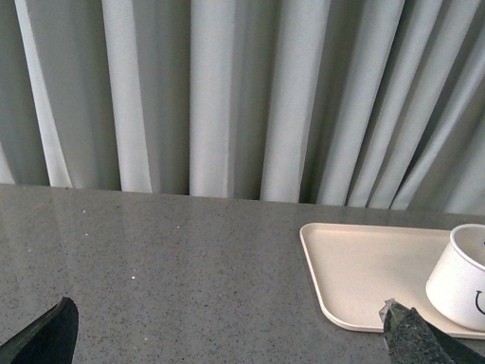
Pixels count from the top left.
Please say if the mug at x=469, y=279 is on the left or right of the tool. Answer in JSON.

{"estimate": "right"}

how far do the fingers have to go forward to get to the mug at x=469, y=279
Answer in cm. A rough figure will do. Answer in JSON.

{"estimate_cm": 24}

